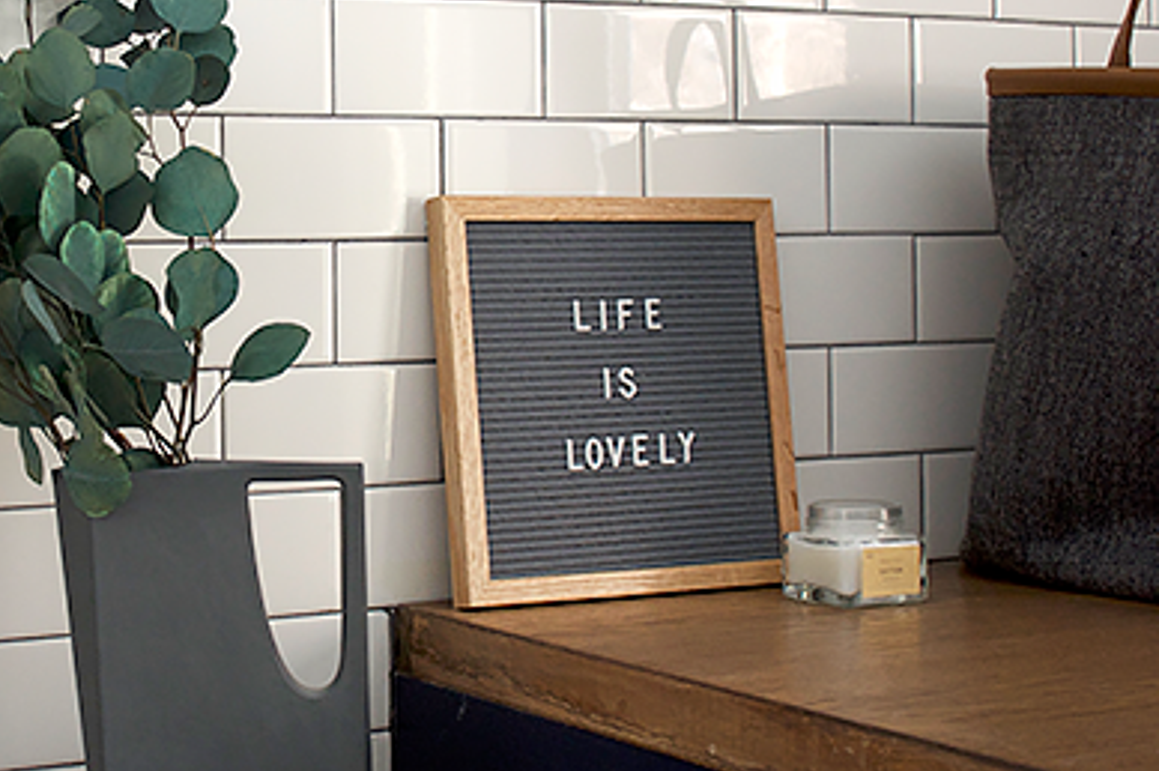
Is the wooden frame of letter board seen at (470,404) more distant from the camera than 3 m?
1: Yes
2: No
2: No
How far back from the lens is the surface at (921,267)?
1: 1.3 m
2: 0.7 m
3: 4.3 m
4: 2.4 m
4: 2.4 m
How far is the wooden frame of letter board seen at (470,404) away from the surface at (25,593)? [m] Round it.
0.3 m.
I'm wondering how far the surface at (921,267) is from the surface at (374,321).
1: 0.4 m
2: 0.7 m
1: 0.4 m
